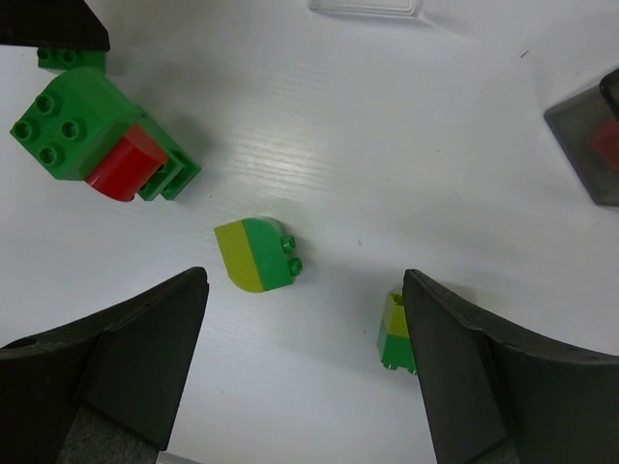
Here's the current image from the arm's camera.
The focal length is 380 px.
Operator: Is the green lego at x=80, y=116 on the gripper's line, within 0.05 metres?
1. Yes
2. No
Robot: 2
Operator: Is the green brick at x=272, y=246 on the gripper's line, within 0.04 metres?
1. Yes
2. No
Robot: 2
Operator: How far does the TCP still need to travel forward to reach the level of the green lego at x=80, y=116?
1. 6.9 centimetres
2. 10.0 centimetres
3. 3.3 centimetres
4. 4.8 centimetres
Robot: 1
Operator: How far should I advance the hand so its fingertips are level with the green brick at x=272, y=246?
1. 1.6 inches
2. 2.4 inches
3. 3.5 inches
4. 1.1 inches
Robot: 2
